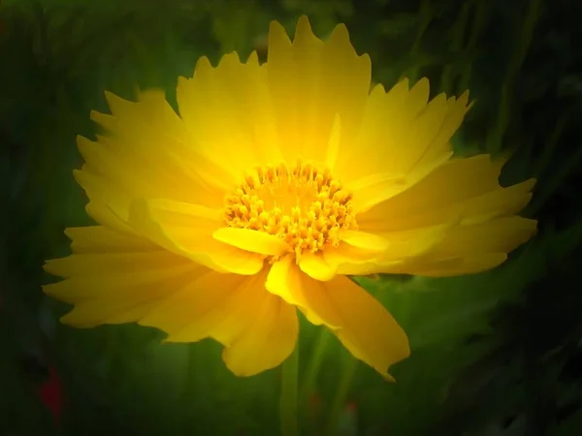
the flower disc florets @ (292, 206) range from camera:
0.14 m
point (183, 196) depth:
0.13 m
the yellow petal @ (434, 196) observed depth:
0.13 m
